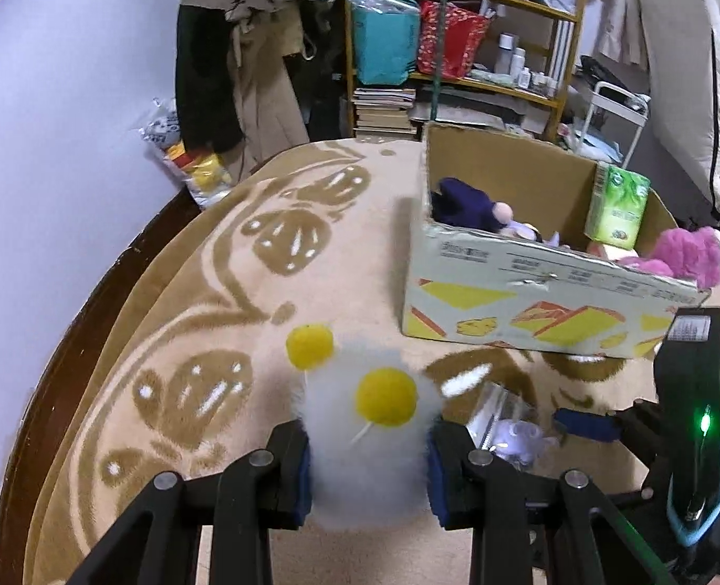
depth from camera for the surface at (540,417)
I need it in cm. Answer: 20.4 centimeters
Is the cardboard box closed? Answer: No, the top of the box is open.
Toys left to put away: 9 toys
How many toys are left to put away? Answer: There are 9 toys left to put away.
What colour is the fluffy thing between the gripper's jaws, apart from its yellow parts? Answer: White
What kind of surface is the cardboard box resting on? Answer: It is resting on a soft beige and brown patterned blanket or rug.
Depth-wise, which is further back, the patterned rug at pixel (207,307) or the dark purple toy at pixel (464,207)? Answer: the patterned rug
How far from the camera would you say the cardboard box at pixel (548,307) is in cm? Answer: 18.6 centimeters
